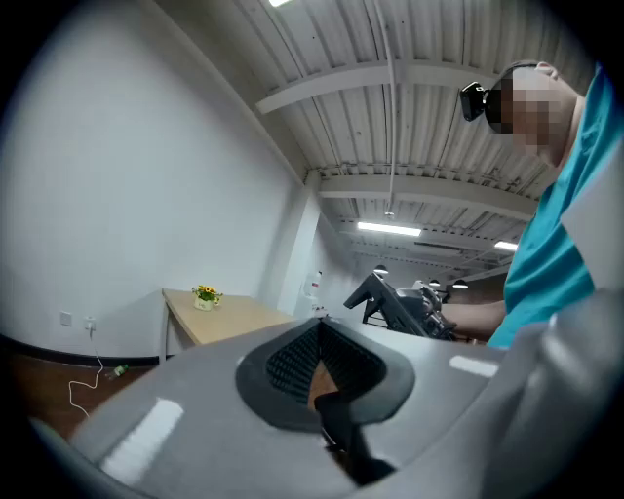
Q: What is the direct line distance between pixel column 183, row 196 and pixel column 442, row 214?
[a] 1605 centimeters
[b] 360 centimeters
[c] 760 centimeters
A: [b] 360 centimeters
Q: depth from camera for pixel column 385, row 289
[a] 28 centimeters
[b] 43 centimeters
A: [a] 28 centimeters
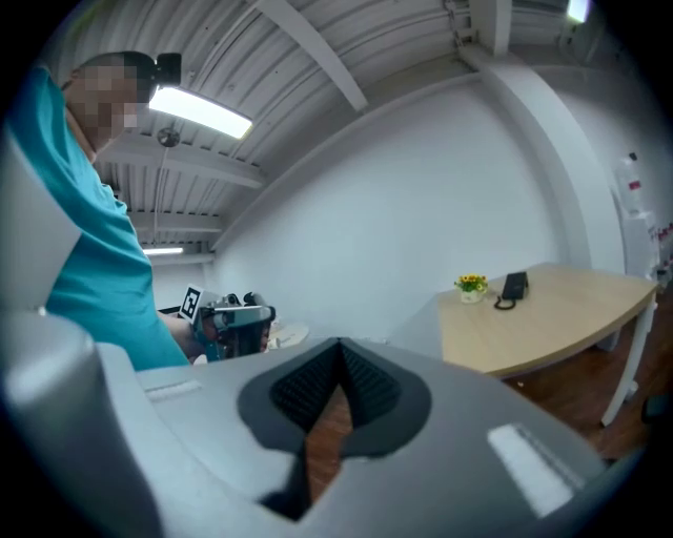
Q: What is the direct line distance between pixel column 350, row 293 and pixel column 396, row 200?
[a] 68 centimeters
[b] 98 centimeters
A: [b] 98 centimeters
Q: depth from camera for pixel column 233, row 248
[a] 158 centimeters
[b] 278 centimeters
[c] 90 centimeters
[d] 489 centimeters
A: [b] 278 centimeters
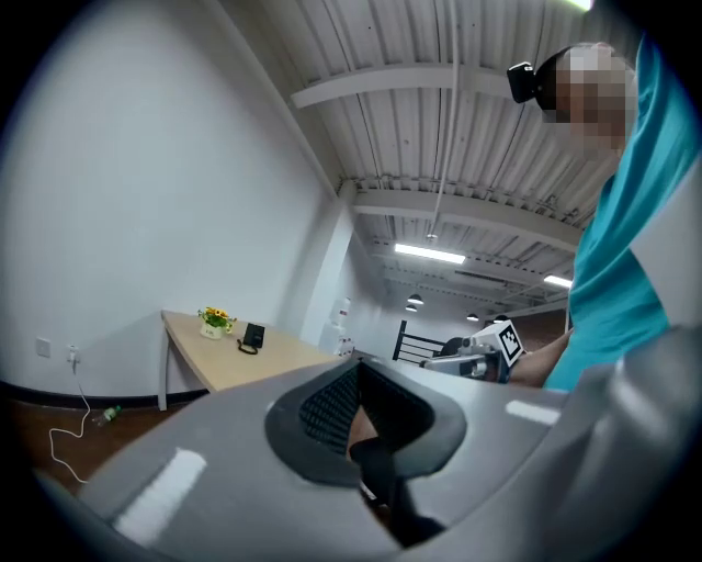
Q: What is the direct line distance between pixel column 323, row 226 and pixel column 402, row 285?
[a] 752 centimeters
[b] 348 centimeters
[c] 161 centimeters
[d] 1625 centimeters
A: [b] 348 centimeters
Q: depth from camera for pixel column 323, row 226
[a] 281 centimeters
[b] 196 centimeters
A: [b] 196 centimeters
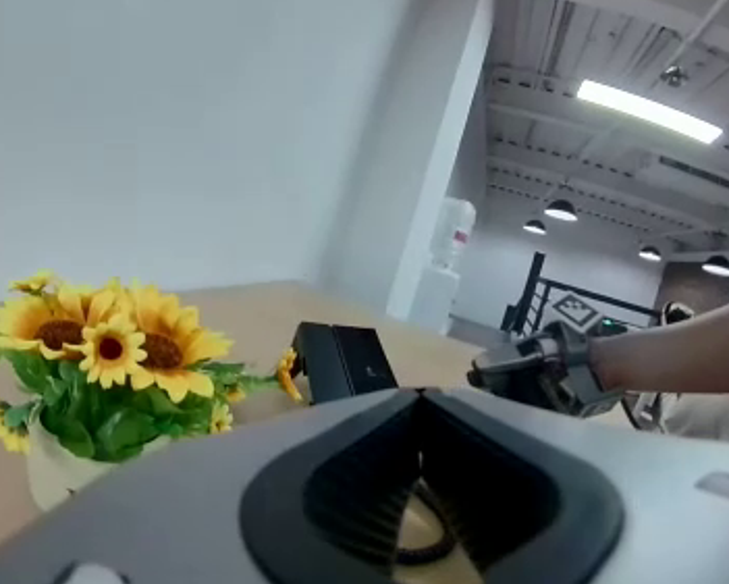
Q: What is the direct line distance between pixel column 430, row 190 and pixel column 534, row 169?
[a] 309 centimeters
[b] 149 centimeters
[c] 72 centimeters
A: [a] 309 centimeters
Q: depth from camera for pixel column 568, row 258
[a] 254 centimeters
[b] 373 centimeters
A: [b] 373 centimeters
